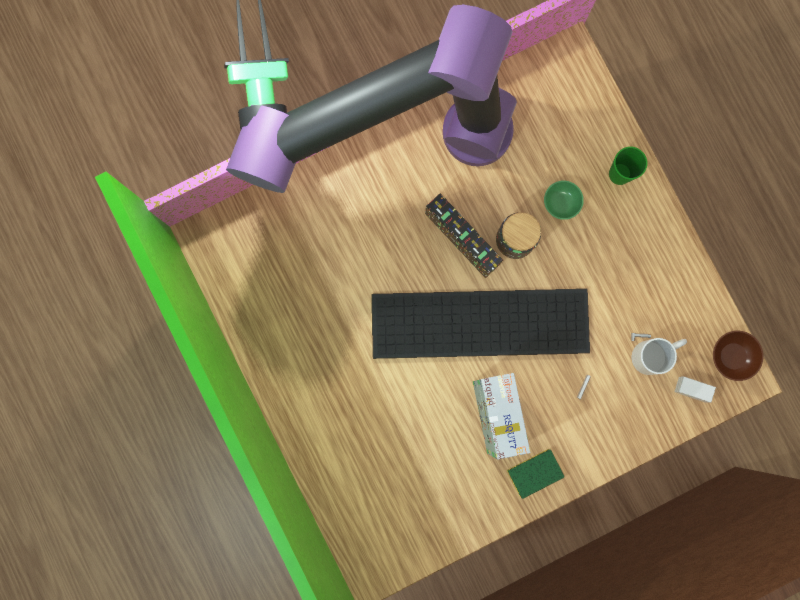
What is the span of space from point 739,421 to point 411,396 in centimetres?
110.2

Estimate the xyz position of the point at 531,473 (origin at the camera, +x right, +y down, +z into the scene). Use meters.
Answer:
(0.258, 0.341, 2.158)

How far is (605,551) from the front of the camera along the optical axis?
8.701 feet

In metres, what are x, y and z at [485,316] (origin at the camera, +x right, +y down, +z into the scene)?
(0.171, 0.033, 2.194)

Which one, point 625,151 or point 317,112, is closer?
point 317,112

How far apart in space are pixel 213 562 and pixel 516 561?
78.2 cm

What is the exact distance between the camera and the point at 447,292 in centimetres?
220.2

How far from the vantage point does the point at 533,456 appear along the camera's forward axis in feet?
7.16

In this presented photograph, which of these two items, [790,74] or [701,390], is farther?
[790,74]

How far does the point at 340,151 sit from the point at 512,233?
0.40 m

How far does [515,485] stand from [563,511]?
2.437 ft

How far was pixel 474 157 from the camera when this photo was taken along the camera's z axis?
2.21 meters

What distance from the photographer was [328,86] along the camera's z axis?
9.678ft

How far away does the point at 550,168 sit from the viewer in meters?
2.24

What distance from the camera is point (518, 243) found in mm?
2109

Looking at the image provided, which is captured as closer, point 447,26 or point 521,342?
point 447,26

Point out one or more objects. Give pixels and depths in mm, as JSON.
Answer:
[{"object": "mug", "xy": [655, 356], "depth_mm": 2200}, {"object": "block", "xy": [695, 389], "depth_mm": 2159}]

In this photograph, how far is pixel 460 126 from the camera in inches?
82.82
